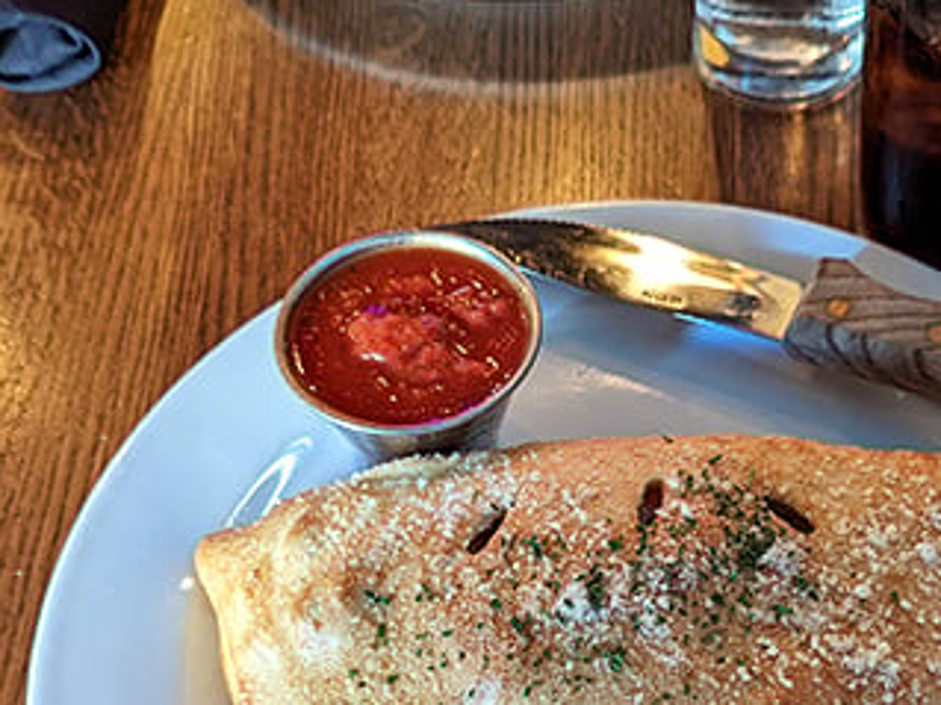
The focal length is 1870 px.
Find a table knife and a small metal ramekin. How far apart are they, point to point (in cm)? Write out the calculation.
Table knife: at (910, 337), depth ≈ 49.9 cm
Small metal ramekin: at (441, 429), depth ≈ 48.3 cm
Gap across the image ≈ 12.6 cm
Depth gap = 49.9 - 48.3 = 1.6 cm
Straight-line distance = sqrt(gap across the image^2 + depth gap^2) = sqrt(12.6^2 + 1.6^2) = 12.7 cm
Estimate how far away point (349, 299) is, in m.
0.501
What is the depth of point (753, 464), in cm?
47.4
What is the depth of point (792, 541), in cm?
45.4
